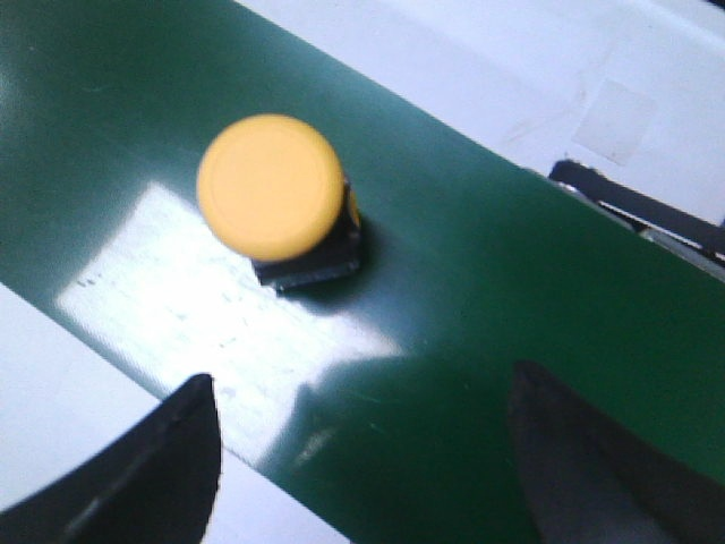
**please estimate depth for the spot at pixel (85, 48)
a: 0.43 metres b: 0.78 metres c: 0.13 metres d: 0.23 metres**
d

**Let me know the depth of the spot at pixel (715, 439).
a: 0.19 metres b: 0.28 metres**
a

**Can you see whether the spot at pixel (165, 406) or the spot at pixel (431, 307) is farther from the camera?
a: the spot at pixel (165, 406) b: the spot at pixel (431, 307)**
b

**Which is more close to camera, the spot at pixel (415, 490) or the spot at pixel (540, 436)?
a: the spot at pixel (415, 490) b: the spot at pixel (540, 436)**
b

**Quick one: depth of the spot at pixel (355, 61)?
a: 0.46 metres b: 0.30 metres c: 0.20 metres**
b

**how far the spot at pixel (715, 439) from the spot at pixel (415, 490)
a: 0.06 metres b: 0.18 metres c: 0.10 metres d: 0.31 metres**
c

**Please compute the straight-line distance between the spot at pixel (540, 436) and the spot at pixel (431, 307).
a: 0.22 metres b: 0.11 metres**
b

